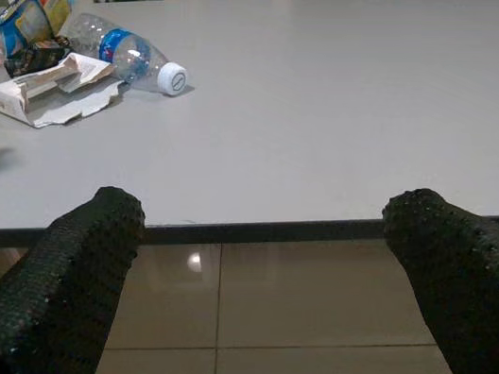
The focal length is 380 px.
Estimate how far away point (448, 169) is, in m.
0.268
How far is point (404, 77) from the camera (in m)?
0.401
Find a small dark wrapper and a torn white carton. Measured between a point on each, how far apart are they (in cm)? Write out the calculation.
Small dark wrapper: at (43, 55), depth ≈ 41.7 cm
Torn white carton: at (47, 97), depth ≈ 37.0 cm
Gap in the image plane ≈ 6.3 cm
Depth gap = 41.7 - 37.0 = 4.7 cm
Straight-line distance = √(gap in the image plane² + depth gap²) = √(6.3² + 4.7²) = 7.9 cm
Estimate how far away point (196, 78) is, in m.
0.419
